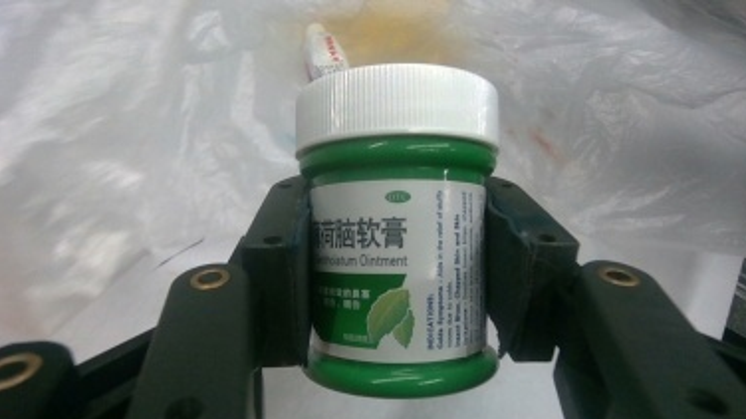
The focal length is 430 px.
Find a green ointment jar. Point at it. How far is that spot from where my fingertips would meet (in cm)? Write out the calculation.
Where the fingertips would meet: at (388, 220), depth ≈ 10.8 cm
Green ointment jar: at (395, 122), depth ≈ 8.4 cm
Forward = object depth − fingertip depth = 8.4 − 10.8 = -2.4 cm
Right of the fingertips ≈ 0.0 cm
Down from the fingertips ≈ -1.8 cm
Distance = √(forward² + right² + down²) = √((-2.4)² + 0.0² + (-1.8)²) = 3.0 cm
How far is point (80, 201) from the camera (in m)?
0.19
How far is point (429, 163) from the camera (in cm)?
8.7
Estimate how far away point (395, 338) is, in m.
0.09
